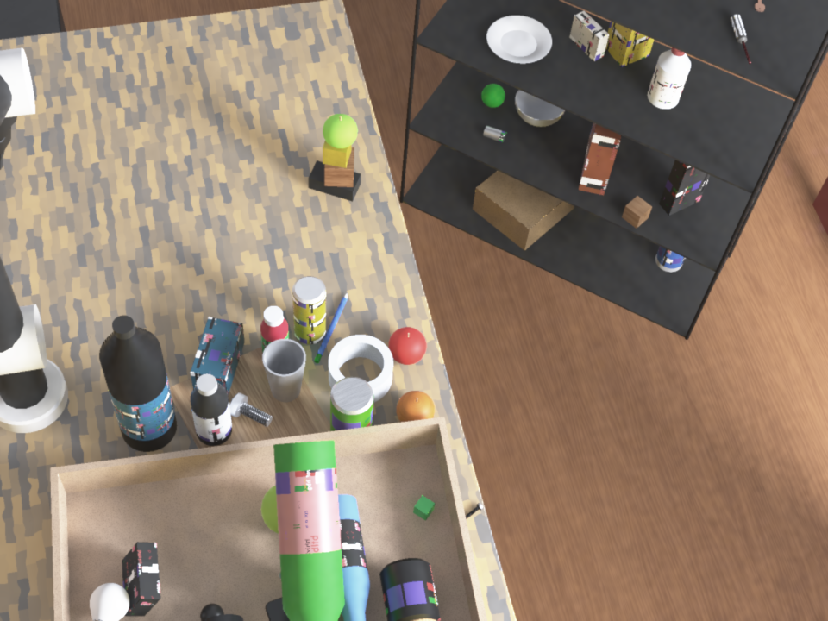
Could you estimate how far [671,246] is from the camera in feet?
9.472

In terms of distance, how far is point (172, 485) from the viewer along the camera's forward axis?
1.966 metres

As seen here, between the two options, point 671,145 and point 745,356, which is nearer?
point 671,145

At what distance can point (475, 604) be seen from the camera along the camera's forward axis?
1824 millimetres

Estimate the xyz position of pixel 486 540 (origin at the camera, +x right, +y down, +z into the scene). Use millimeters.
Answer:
(111, 354, 1951)

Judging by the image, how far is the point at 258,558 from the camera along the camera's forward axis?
1.911m

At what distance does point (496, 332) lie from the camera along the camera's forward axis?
121.29 inches

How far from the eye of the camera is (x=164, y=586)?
1878 mm

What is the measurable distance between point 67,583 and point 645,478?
1.466 metres

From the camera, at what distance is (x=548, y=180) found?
2.968 m

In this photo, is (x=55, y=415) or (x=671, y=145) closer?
(x=55, y=415)

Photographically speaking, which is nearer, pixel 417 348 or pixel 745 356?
pixel 417 348

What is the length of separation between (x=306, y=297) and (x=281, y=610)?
483 millimetres

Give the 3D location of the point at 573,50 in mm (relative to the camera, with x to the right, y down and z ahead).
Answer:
(351, -574, 2801)

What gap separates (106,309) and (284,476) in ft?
1.740

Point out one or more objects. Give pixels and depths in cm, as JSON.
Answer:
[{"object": "cup", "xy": [285, 362], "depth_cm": 204.5}]

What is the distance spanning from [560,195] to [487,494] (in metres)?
0.710

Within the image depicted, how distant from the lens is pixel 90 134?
233.0 cm
